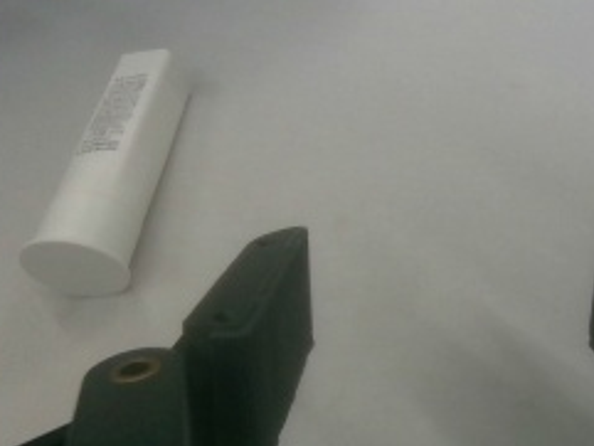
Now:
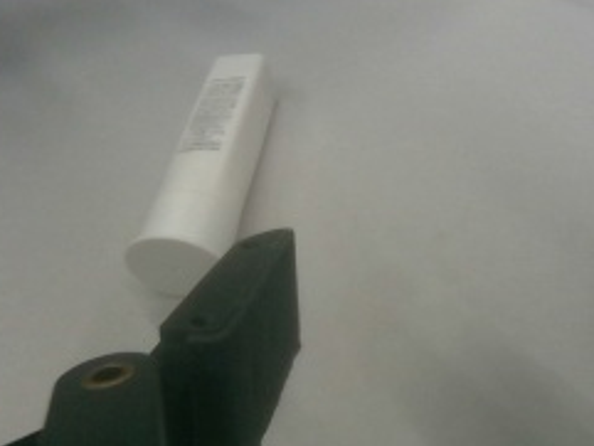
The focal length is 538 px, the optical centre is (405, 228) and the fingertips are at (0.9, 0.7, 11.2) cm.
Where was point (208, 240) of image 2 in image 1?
[105, 242]
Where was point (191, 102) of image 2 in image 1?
[91, 101]
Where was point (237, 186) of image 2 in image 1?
[140, 185]
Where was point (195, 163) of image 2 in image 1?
[94, 164]
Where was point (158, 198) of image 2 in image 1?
[55, 200]
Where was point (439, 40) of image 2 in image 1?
[353, 25]
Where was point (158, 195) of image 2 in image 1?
[55, 197]
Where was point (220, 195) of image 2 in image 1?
[118, 196]
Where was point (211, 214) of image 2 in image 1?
[109, 216]
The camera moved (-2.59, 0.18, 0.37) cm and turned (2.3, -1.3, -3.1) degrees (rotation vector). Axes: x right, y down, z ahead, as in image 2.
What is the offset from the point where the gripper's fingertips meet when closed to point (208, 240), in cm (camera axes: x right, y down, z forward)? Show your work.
Same point in image 1: (105, 242)
Lens distortion: small
Without the rotation = (105, 242) rotated by (-2.3, 1.3, 3.1) degrees = (120, 248)
Parallax in x = 120 - 208 = -88 px
Pixels from centre = 120 - 405 = -285 px
Depth = (focal length * move right - pixels from centre * move ahead) / parallax = (538 * (-2.59) - (-285) * 0.37) / (-88) = (-1393.42 - (-105.45)) / (-88) = -1287.97 / (-88) = 14.6 cm
Right of the camera = (x - centre x) * depth / focal length = (208 - 405) * 14.6 / 538 = -5.3 cm
Down from the camera = (y - centre y) * depth / focal length = (240 - 228) * 14.6 / 538 = 0.3 cm
From the fingertips = (right, down, depth) - fingertips = (-5.3, 0.3, 14.6) - (0.9, 0.7, 11.2) = (-6.2, -0.4, 3.4) cm
Between the fingers? no
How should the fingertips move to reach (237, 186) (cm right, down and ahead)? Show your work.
Same point in image 1: (140, 185)
Lens distortion: small
Without the rotation = (140, 185) rotated by (-2.3, 1.3, 3.1) degrees = (158, 193)
Parallax in x = 158 - 237 = -79 px
Pixels from centre = 158 - 405 = -247 px
Depth = (focal length * move right - pixels from centre * move ahead) / parallax = (538 * (-2.59) - (-247) * 0.37) / (-79) = (-1393.42 - (-91.39)) / (-79) = -1302.03 / (-79) = 16.5 cm
Right of the camera = (x - centre x) * depth / focal length = (237 - 405) * 16.5 / 538 = -5.2 cm
Down from the camera = (y - centre y) * depth / focal length = (186 - 228) * 16.5 / 538 = -1.3 cm
From the fingertips = (right, down, depth) - fingertips = (-5.2, -1.3, 16.5) - (0.9, 0.7, 11.2) = (-6.1, -2.0, 5.3) cm
Between the fingers? no
